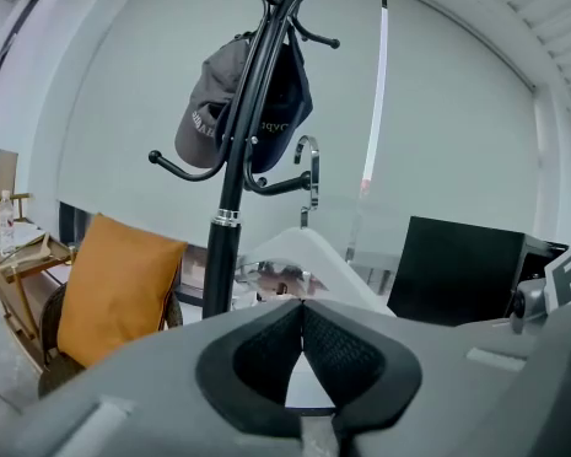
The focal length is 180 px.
Looking at pixel (411, 59) and pixel (292, 261), the camera sits closer to pixel (292, 261).
The z-distance from the camera to pixel (452, 84) is 62.5cm.
Looking through the camera, pixel (301, 311) is about 10.4cm away.
In camera coordinates, pixel (201, 204) has a depth of 74.6cm.
Along the optical axis, pixel (243, 198) is offset behind pixel (229, 166) by 47.1cm.
